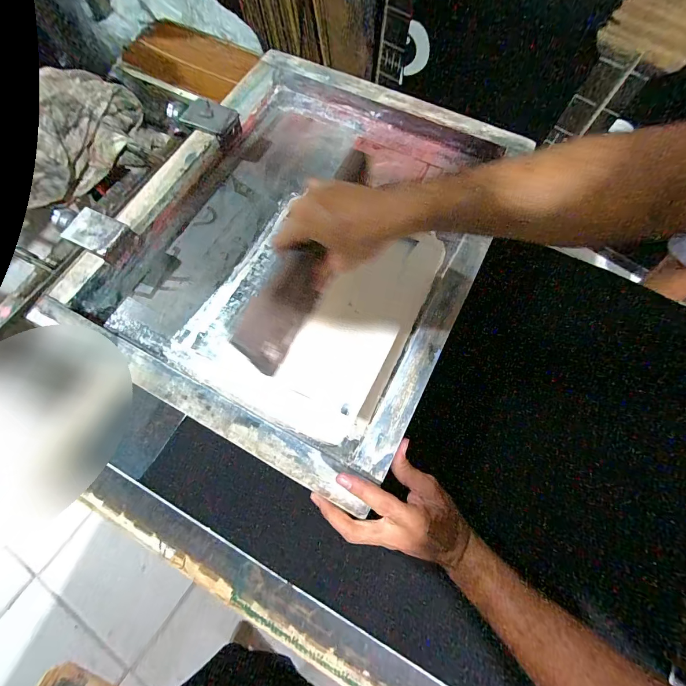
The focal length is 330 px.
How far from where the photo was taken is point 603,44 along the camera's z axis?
901 millimetres

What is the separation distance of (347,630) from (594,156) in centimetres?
49.3

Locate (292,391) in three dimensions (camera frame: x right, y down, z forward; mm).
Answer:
(-61, 59, 404)

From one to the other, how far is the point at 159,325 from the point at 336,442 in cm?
27.5

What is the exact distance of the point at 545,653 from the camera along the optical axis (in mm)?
265

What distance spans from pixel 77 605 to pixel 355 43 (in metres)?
2.131

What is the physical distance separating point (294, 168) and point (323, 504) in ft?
1.577

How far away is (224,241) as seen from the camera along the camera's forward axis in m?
0.480

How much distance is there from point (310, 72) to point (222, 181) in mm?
241

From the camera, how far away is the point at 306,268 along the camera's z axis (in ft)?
1.176

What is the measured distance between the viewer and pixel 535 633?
0.275 m

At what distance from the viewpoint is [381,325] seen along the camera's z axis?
0.428 meters

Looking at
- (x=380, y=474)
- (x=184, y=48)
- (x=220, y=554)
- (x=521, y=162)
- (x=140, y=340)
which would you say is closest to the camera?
(x=521, y=162)

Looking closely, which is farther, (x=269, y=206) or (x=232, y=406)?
(x=269, y=206)

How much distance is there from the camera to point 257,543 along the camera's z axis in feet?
1.245

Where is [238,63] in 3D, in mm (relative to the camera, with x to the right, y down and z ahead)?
(-274, -731, 873)

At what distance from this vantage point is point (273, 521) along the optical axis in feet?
1.302

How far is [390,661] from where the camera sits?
34.3 cm

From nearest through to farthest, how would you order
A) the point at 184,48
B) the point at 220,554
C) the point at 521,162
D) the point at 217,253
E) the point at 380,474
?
the point at 521,162, the point at 380,474, the point at 220,554, the point at 217,253, the point at 184,48

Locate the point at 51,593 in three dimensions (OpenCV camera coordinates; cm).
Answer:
(-89.0, 76.5, 101.6)

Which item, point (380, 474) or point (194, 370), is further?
point (194, 370)

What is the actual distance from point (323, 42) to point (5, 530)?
2.066 m

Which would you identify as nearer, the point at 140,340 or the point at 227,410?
the point at 227,410
